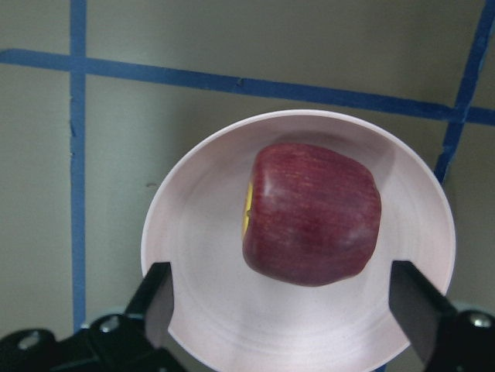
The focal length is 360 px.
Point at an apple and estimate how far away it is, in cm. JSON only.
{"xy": [313, 208], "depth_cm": 16.5}
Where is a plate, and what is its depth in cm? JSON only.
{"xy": [241, 321], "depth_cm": 26.4}
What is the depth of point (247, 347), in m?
0.264
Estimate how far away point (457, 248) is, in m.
0.251
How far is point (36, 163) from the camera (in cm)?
24.0
